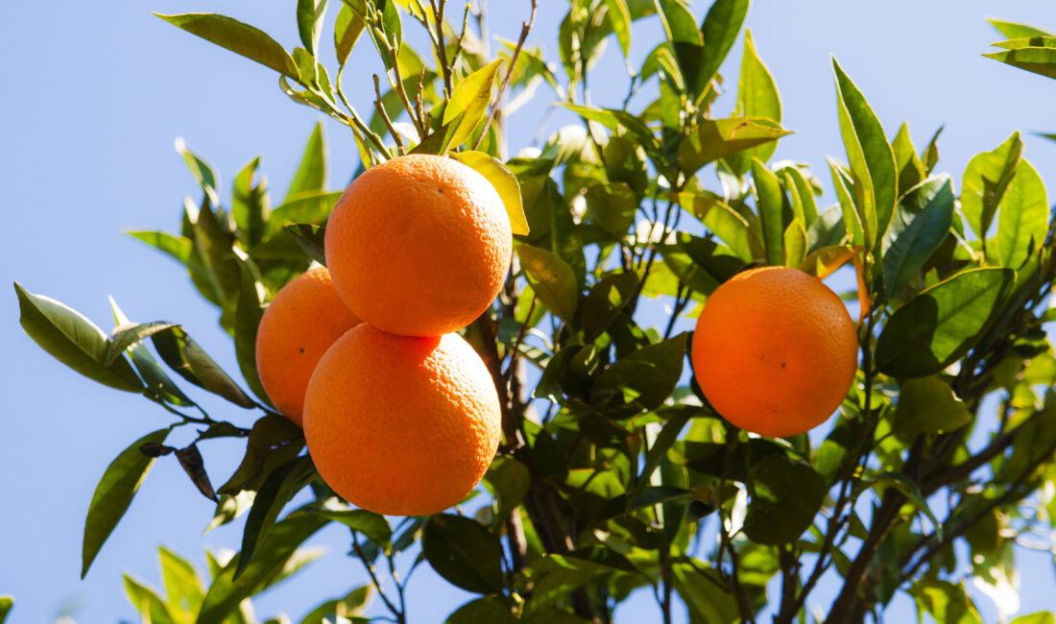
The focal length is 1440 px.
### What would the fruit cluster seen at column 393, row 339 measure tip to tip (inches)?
5.3 in.

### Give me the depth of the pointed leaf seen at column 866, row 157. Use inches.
25.5 in.

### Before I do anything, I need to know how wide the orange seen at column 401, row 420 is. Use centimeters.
7.4 cm.

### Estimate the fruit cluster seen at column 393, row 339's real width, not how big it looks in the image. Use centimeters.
8.1 cm.

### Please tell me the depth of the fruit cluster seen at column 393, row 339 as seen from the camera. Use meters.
0.552 m.

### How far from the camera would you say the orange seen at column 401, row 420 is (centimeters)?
54.0 cm.

